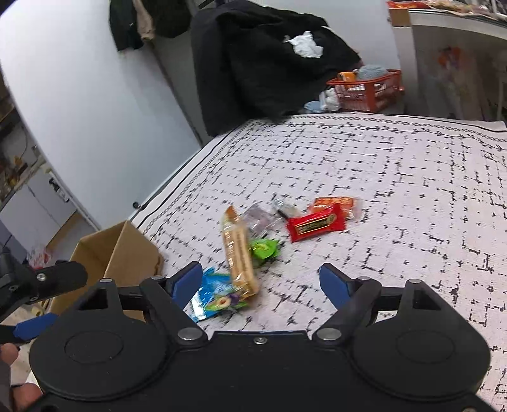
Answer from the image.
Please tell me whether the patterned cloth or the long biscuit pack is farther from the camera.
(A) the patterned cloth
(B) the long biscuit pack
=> (A) the patterned cloth
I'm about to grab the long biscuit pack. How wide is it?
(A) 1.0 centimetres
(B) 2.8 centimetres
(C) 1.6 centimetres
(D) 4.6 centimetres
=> (B) 2.8 centimetres
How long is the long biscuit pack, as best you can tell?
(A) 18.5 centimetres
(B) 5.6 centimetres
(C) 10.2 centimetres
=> (C) 10.2 centimetres
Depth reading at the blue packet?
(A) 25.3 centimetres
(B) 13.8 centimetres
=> (A) 25.3 centimetres
